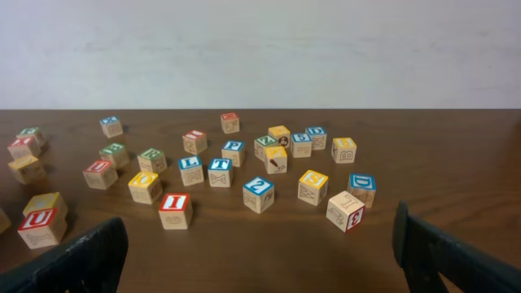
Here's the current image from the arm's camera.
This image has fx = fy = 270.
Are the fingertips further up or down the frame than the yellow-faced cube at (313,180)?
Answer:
down
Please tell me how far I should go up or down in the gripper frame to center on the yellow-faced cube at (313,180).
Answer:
0.114 metres down
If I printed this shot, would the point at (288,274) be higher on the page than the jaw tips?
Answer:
no
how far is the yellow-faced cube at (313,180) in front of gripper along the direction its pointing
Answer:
0.224 metres
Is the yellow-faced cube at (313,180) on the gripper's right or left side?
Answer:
right
